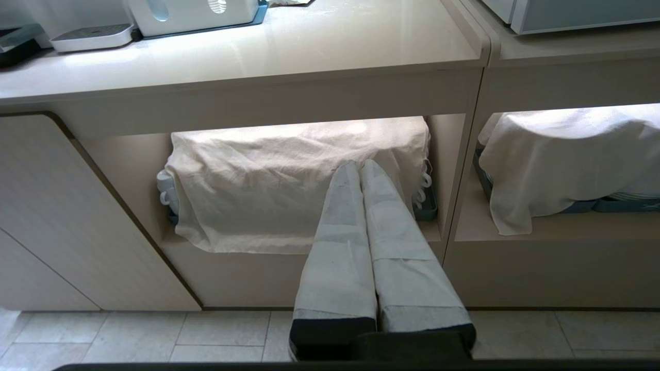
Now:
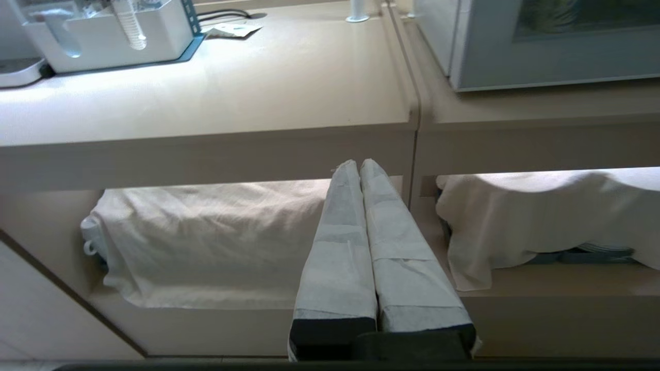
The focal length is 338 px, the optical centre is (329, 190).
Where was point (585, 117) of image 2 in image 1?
[637, 50]
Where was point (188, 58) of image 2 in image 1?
[260, 22]
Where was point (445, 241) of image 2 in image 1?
[485, 195]
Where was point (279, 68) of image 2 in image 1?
[348, 26]
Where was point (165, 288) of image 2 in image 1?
[230, 236]
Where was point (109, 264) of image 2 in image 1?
[179, 214]
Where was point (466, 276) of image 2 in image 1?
[507, 223]
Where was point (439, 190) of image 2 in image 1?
[482, 146]
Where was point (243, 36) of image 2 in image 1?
[306, 3]
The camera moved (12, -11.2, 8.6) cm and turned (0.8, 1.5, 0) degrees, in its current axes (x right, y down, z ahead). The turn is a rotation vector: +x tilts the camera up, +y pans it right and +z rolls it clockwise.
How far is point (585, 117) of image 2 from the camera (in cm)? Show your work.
Match in image 1: (637, 50)
Lens distortion: small
Corrected for the turn = (637, 50) rotated by (-0.8, -1.5, 0) degrees = (620, 59)
Parallax in y = 59 - 117 = -58 px
Pixels from centre = 59 - 190 = -131 px
Depth = (focal length * move down - pixels from centre * move ahead) / parallax = (338 * (-11.2) - (-131) * 8.6) / (-58) = (-3785.6 - (-1126.6)) / (-58) = -2659 / (-58) = 45.8 cm
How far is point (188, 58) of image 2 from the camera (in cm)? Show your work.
Match in image 1: (260, 22)
Lens distortion: small
Corrected for the turn = (260, 22) rotated by (-0.8, -1.5, 0) degrees = (251, 27)
Parallax in x = 251 - 188 = 63 px
Pixels from centre = 251 - 329 = -78 px
Depth = (focal length * move right - pixels from centre * move ahead) / parallax = (338 * 12 - (-78) * 8.6) / 63 = (4056 - (-670.8)) / 63 = 4726.8 / 63 = 75.0 cm
